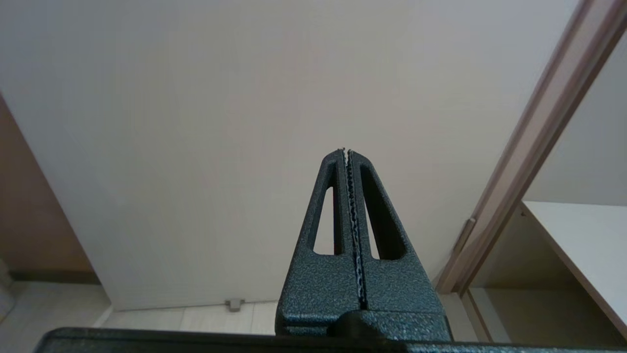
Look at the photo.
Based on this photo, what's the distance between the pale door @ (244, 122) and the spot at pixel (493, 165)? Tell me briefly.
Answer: Approximately 529 mm.
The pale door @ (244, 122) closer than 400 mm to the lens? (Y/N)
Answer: N
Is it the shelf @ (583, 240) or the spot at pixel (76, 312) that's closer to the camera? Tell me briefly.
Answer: It looks like the shelf @ (583, 240) is nearer.
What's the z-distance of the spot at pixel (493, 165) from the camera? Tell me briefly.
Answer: I'd estimate 667 mm.
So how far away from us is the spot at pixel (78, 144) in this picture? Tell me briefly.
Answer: That's 563 mm.
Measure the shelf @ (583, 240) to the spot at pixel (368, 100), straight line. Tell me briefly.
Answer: roughly 519 mm
